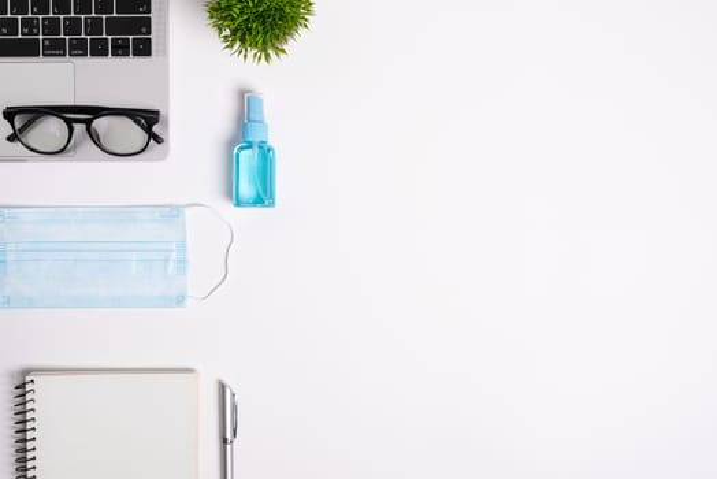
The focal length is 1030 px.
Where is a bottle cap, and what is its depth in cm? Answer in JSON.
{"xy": [253, 119], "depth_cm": 95.4}
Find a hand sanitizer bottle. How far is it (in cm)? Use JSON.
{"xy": [253, 159], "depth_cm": 96.7}
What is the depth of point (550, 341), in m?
0.999
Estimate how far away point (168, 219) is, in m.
0.977
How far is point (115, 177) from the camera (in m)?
0.976
